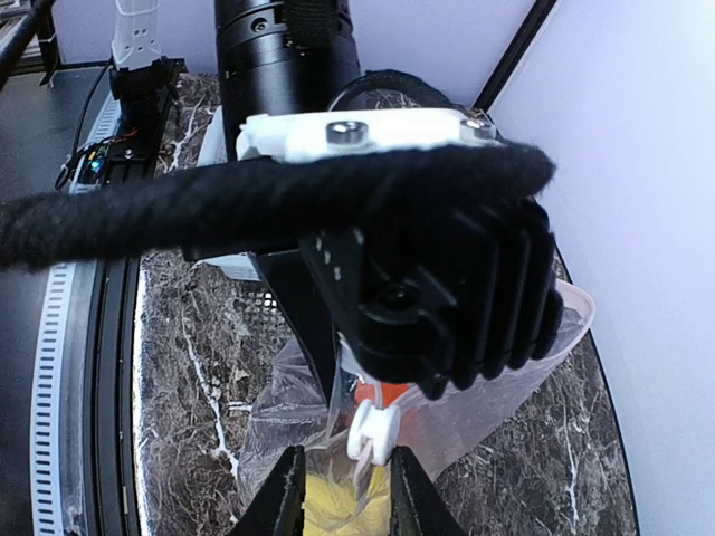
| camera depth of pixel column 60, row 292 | 381 millimeters. |
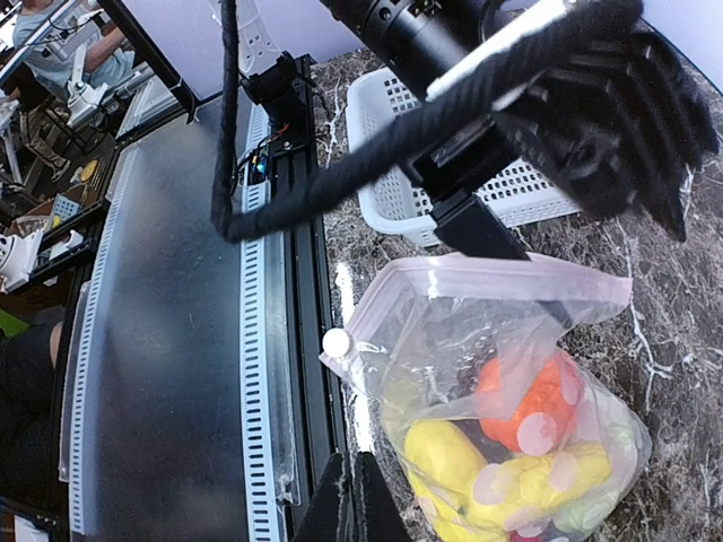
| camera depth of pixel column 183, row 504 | 394 millimeters. |
